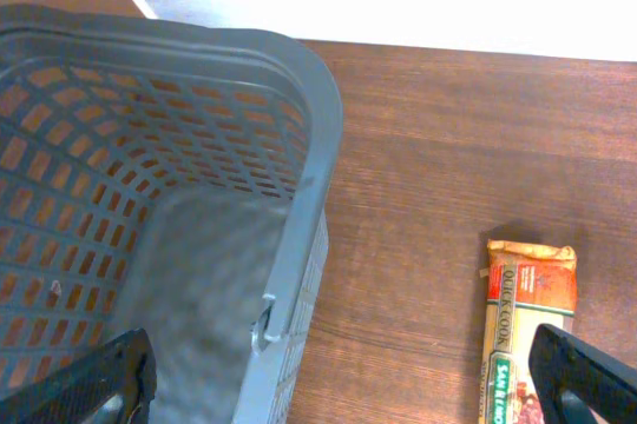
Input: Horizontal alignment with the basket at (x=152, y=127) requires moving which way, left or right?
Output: left
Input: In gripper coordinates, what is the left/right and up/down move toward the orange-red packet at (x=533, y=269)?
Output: right: 0.203 meters, then down: 0.162 meters
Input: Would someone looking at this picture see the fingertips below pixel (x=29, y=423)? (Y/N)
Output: N
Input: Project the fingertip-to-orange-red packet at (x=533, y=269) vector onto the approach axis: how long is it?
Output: 0.271 meters
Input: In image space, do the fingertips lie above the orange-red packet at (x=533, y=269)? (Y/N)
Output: N
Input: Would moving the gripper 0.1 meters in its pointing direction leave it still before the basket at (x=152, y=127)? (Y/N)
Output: Y
